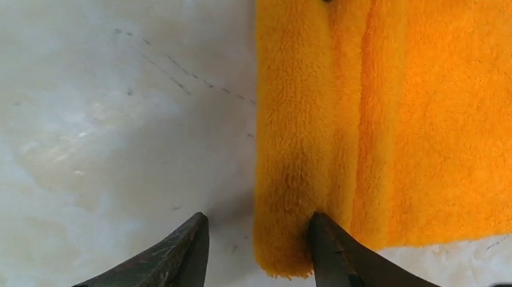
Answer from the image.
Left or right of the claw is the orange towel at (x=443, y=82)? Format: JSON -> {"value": "right"}
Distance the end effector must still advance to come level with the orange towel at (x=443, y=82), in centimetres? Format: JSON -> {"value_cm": 4.4}
